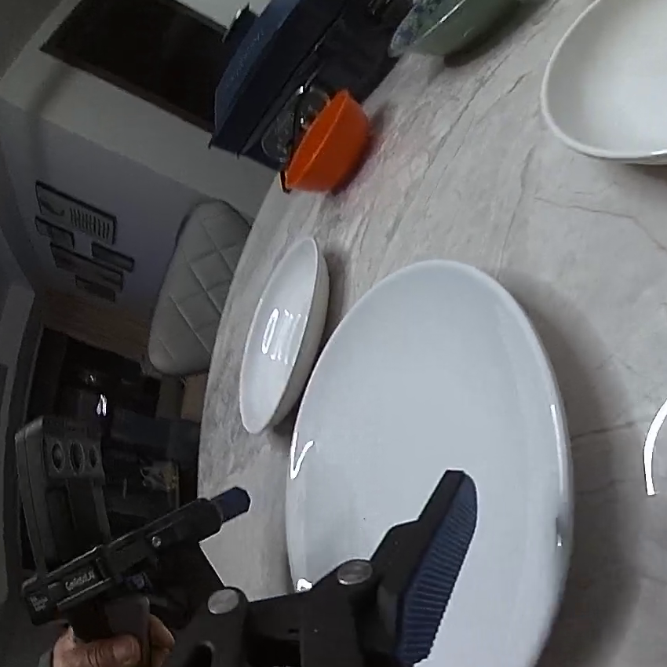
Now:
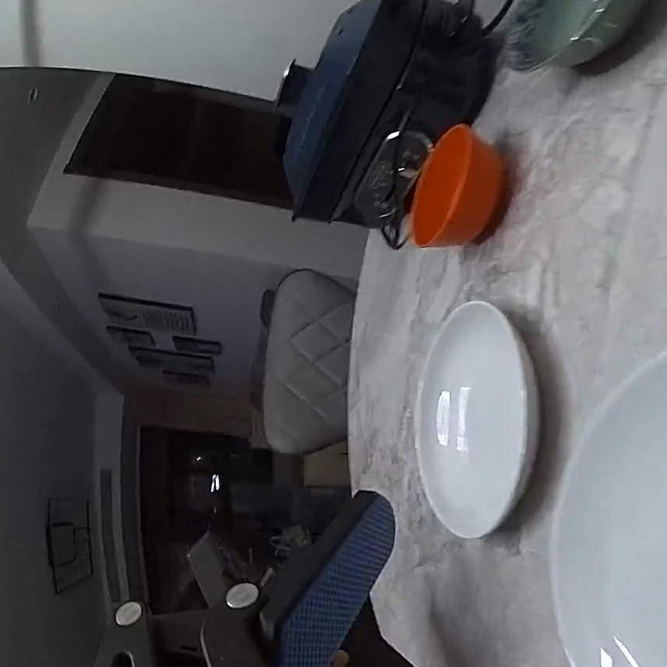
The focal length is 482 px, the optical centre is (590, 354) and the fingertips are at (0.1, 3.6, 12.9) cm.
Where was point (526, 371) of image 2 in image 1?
[317, 299]
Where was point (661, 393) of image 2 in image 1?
[374, 310]
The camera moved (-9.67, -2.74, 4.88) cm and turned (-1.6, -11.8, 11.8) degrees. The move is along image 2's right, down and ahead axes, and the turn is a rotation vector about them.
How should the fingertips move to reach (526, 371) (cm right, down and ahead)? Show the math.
Same point in image 1: (317, 299)
Lens distortion: too large to triangulate
Depth ≈ 29.7 cm
Right of the camera = (x − centre x) × depth / focal length = (526 − 590) × 29.7 / 482 = -3.9 cm
Down from the camera = (y − centre y) × depth / focal length = (371 − 354) × 29.7 / 482 = 1.0 cm
Offset = (right, down, depth) − fingertips = (-3.9, 1.0, 29.7) − (0.1, 3.6, 12.9) = (-4.0, -2.6, 16.8) cm
Is that point where the fingertips would close? no
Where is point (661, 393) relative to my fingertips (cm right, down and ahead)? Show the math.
Same point in image 1: (374, 310)
Lens distortion: too large to triangulate
Depth ≈ 20.5 cm
Right of the camera = (x − centre x) × depth / focal length = (661 − 590) × 20.5 / 482 = 3.0 cm
Down from the camera = (y − centre y) × depth / focal length = (393 − 354) × 20.5 / 482 = 1.7 cm
Offset = (right, down, depth) − fingertips = (3.0, 1.7, 20.5) − (0.1, 3.6, 12.9) = (2.9, -1.9, 7.6) cm
Is that point where the fingertips would close? no
